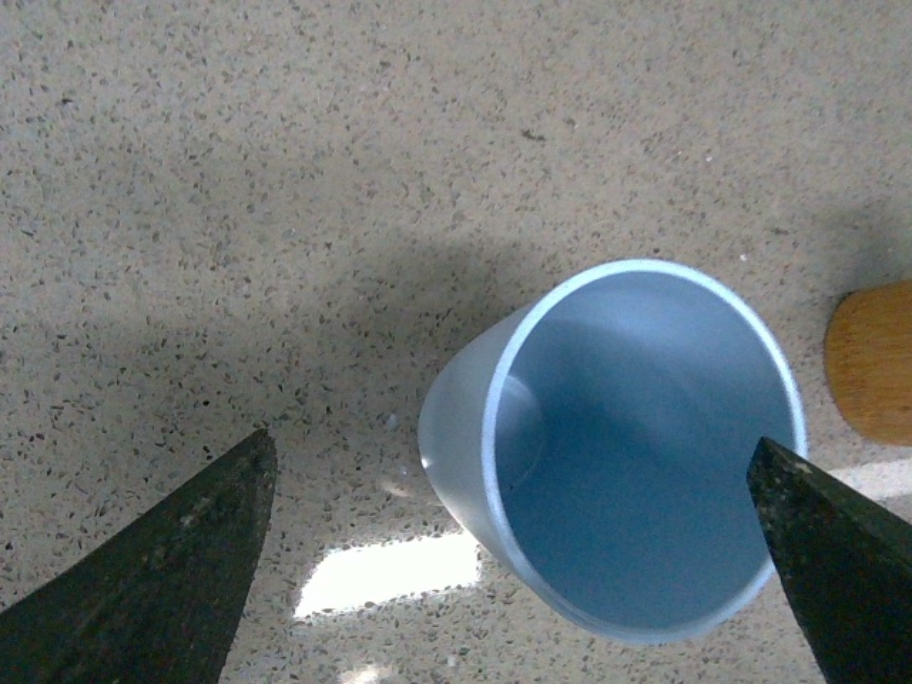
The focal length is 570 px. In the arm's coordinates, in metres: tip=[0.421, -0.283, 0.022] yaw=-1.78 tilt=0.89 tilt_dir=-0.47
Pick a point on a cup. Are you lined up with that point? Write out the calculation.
Cup: at (590, 433)
Where the gripper would land if it went straight down: (501, 457)
Gap right in the picture ≈ 0.064 m
Gap up in the picture ≈ 0.022 m
Picture right, in the arm's axes = (cos(yaw), sin(yaw)) = (cos(-1.78), sin(-1.78)) = (-0.208, -0.978)
Picture up, in the arm's axes = (-sin(yaw), cos(yaw)) = (0.978, -0.208)
Move = gap right * picture right + gap up * picture up = 0.064 * (-0.208, -0.978) + 0.022 * (0.978, -0.208) = (0.008, -0.067) m
Target = tip + move = (0.421, -0.283) + (0.008, -0.067) = (0.429, -0.350) m
Distance to move = sqrt(0.008^2 + (-0.067)^2) = 0.067 m
Lined up (within 0.02 m)? 0.067 >= 0.02, so no
